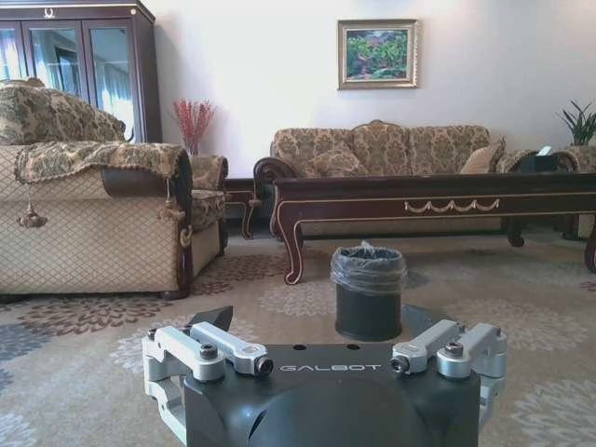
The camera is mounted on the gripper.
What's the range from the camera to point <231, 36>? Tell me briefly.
Its depth is about 3.59 metres.
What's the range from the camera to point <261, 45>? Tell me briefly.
Its depth is about 3.60 metres.
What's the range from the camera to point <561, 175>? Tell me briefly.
Its depth is about 1.70 metres.
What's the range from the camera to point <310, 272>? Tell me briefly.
Its depth is about 2.00 metres.
